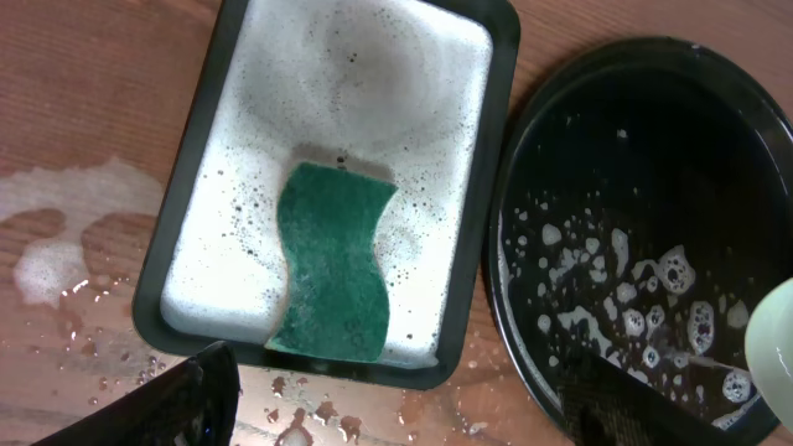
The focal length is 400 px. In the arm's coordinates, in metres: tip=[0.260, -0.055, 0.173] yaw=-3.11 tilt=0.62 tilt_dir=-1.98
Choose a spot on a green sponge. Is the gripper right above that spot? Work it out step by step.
Green sponge: pixel (331, 268)
Spot straight below the gripper: (323, 304)
Error right in the picture: about 0.004 m
Error up in the picture: about 0.021 m
Picture right, in the arm's axes = (cos(yaw), sin(yaw)) = (cos(-3.11), sin(-3.11)) = (-1.000, -0.032)
Picture up, in the arm's axes = (-sin(yaw), cos(yaw)) = (0.032, -1.000)
Move = error right * picture right + error up * picture up = 0.004 * (-1.000, -0.032) + 0.021 * (0.032, -1.000) = (-0.003, -0.021) m
New position = tip + move = (0.260, -0.055) + (-0.003, -0.021) = (0.257, -0.076) m
Distance to move = sqrt((-0.003)^2 + (-0.021)^2) = 0.021 m
Lined up (within 0.02 m)? 0.021 >= 0.02, so no
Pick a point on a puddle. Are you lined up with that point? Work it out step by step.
Puddle: pixel (62, 242)
Spot straight below the gripper: (323, 304)
Error right in the picture: about -0.148 m
Error up in the picture: about 0.035 m
Picture right, in the arm's axes = (cos(yaw), sin(yaw)) = (cos(-3.11), sin(-3.11)) = (-1.000, -0.032)
Picture up, in the arm's axes = (-sin(yaw), cos(yaw)) = (0.032, -1.000)
Move = error right * picture right + error up * picture up = -0.148 * (-1.000, -0.032) + 0.035 * (0.032, -1.000) = (0.149, -0.030) m
New position = tip + move = (0.260, -0.055) + (0.149, -0.030) = (0.409, -0.085) m
Distance to move = sqrt(0.149^2 + (-0.030)^2) = 0.152 m
Lined up (within 0.02 m)? 0.152 >= 0.02, so no
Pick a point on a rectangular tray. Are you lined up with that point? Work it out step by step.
Rectangular tray: pixel (488, 148)
Spot straight below the gripper: (323, 304)
Error right in the picture: about 0.117 m
Error up in the picture: about 0.108 m
Picture right, in the arm's axes = (cos(yaw), sin(yaw)) = (cos(-3.11), sin(-3.11)) = (-1.000, -0.032)
Picture up, in the arm's axes = (-sin(yaw), cos(yaw)) = (0.032, -1.000)
Move = error right * picture right + error up * picture up = 0.117 * (-1.000, -0.032) + 0.108 * (0.032, -1.000) = (-0.114, -0.112) m
New position = tip + move = (0.260, -0.055) + (-0.114, -0.112) = (0.146, -0.167) m
Distance to move = sqrt((-0.114)^2 + (-0.112)^2) = 0.160 m
Lined up (within 0.02 m)? 0.160 >= 0.02, so no
